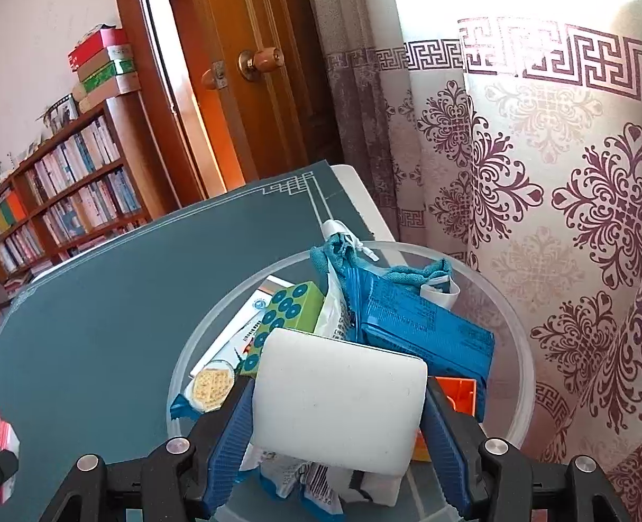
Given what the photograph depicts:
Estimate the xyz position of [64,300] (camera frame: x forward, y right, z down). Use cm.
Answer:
(41.2, -42.4, 5.1)

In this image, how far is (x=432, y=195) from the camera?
551 millimetres

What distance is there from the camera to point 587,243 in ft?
0.709

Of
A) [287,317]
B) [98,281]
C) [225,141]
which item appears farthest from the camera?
[225,141]

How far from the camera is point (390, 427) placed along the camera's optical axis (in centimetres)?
9.5

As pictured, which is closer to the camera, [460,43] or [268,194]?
[460,43]

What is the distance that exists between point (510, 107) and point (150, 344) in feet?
1.226

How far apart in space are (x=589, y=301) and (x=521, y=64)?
0.226 m

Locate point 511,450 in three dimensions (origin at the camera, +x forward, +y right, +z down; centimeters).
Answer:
(6.3, 4.9, 4.8)

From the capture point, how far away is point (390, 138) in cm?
71.2

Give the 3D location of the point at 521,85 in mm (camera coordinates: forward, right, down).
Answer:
(179, 142, -133)

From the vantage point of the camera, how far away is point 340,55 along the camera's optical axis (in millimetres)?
715

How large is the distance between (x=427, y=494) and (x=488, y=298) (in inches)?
4.94

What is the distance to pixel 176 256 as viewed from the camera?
1.335 feet

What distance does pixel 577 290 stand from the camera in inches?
9.52

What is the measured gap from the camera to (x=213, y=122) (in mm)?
1600

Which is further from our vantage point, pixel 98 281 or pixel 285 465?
pixel 98 281

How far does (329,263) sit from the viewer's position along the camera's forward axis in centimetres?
20.8

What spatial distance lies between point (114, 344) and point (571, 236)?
0.459 m

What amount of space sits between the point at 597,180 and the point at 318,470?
0.283 meters

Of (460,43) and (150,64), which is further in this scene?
(150,64)

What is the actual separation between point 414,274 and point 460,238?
43.2cm

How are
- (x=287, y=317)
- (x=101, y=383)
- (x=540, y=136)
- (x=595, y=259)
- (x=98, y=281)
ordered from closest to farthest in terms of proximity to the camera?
(x=287, y=317)
(x=540, y=136)
(x=595, y=259)
(x=101, y=383)
(x=98, y=281)
